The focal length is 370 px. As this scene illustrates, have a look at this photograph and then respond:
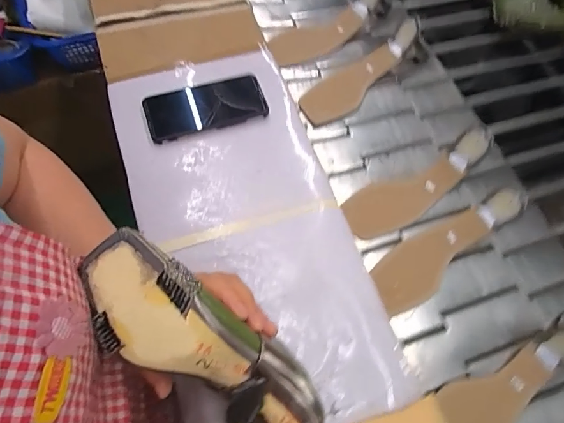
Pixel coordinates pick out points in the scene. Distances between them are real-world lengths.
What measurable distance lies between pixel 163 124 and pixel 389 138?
1.122ft

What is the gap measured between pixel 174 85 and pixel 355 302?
39.1 centimetres

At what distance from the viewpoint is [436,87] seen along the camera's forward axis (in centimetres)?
64.4

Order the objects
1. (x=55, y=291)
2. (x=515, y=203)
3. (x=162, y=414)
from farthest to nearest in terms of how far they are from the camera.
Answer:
(x=515, y=203) → (x=162, y=414) → (x=55, y=291)

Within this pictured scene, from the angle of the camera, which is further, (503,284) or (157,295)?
(503,284)

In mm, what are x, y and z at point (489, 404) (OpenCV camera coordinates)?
(248, 231, 424)

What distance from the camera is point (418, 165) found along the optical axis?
1.870 feet

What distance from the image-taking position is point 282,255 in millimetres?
450

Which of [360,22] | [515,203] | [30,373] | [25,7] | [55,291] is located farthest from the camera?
[25,7]

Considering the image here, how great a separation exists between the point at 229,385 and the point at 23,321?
149 millimetres

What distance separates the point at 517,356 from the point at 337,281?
0.245 meters

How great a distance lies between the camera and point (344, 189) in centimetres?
54.6

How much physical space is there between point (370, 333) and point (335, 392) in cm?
7.8

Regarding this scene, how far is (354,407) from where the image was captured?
14.89 inches

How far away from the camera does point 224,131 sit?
0.532m

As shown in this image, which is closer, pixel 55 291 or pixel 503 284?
pixel 55 291

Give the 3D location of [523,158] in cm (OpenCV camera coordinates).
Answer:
(39.5, -8.5, 59.8)

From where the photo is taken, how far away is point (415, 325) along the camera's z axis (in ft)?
1.523

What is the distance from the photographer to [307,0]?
733 millimetres

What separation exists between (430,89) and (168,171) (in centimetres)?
45.7

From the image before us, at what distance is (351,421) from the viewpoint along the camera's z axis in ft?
1.214

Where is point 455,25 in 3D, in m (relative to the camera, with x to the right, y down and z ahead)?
(0.342, -0.362, 0.736)

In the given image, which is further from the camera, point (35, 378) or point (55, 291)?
point (55, 291)
